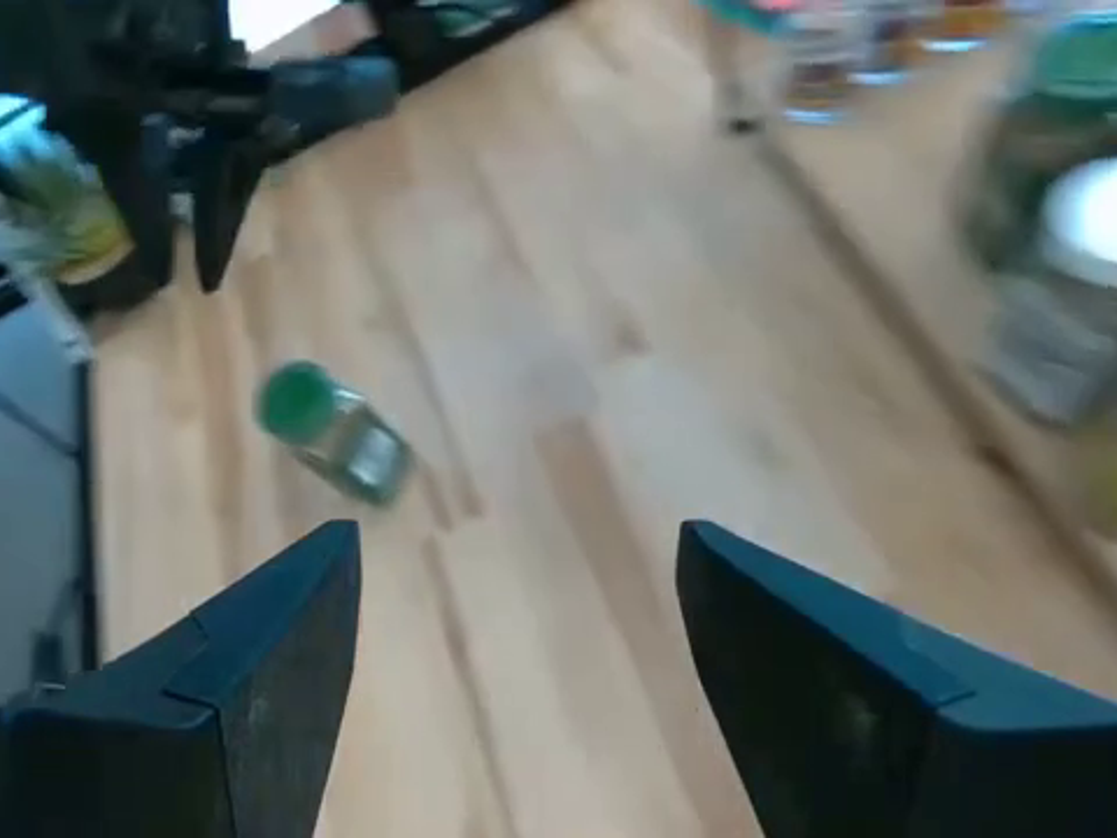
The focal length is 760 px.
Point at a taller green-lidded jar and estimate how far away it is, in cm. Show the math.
Pixel: (315, 415)
Endpoints: (309, 467), (362, 396)
Size in the image = √((362 − 309)² + (467 − 396)²) = 89 px
True size ≈ 4.8 cm
Depth = focal length × true size / size in the image = 760 × 4.8 / 89 = 41.0 cm
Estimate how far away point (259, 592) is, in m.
0.08
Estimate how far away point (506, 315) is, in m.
0.50
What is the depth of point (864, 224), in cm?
39.2
